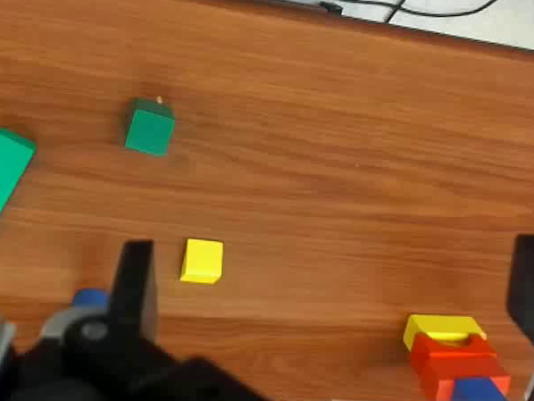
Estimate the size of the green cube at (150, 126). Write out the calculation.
Physical size ~ 3.6 cm
Opposite edges: (145, 151), (155, 102)
Apparent size = sqrt((155 - 145)**2 + (151 - 102)**2) = 50 px
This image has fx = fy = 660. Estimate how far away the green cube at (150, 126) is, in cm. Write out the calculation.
Depth = focal length * physical size / apparent size = 660 * 3.6 / 50 = 47.5 cm
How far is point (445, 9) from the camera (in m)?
1.23
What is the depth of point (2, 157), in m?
0.47
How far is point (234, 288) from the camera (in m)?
0.56
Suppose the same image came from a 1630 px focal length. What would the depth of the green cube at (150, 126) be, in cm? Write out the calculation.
Depth = focal length * physical size / apparent size = 1630 * 3.6 / 50 = 117.4 cm
